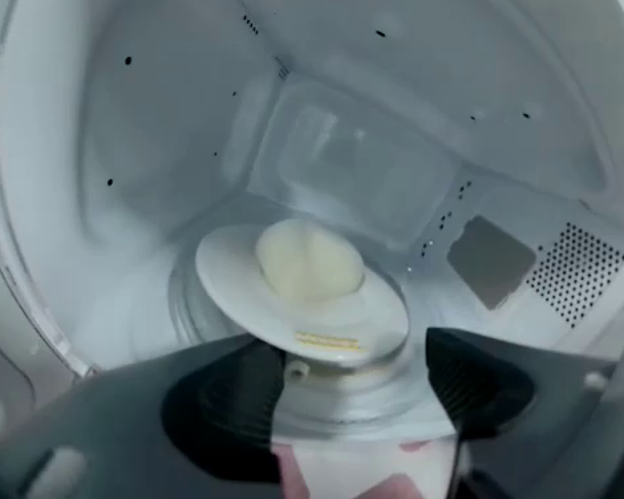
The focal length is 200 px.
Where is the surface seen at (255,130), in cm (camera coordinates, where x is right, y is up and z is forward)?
(-7.8, 15.1, 23.4)

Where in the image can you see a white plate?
(321, 320)

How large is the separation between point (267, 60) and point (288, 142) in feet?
0.36

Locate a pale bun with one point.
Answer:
[308, 262]

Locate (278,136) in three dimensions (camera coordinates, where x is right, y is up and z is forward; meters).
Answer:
(-0.052, 0.156, 0.256)

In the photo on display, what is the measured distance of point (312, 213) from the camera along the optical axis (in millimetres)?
305

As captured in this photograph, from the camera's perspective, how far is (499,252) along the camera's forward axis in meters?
0.15

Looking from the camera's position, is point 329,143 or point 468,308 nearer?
point 468,308

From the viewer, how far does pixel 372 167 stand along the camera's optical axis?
26.6 centimetres

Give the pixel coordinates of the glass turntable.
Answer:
[195,307]

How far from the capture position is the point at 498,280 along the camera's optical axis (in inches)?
5.70

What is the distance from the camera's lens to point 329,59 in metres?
0.15

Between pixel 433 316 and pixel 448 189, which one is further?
pixel 448 189

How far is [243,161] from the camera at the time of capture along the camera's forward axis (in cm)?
24.9

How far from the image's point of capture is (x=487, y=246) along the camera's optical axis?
0.17 m

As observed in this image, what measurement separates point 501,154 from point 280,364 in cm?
27.2

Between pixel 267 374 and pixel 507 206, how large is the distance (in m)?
0.26

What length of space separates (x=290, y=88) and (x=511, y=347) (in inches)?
12.57

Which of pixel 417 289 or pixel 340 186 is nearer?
pixel 417 289

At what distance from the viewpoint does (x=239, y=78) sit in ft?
0.50
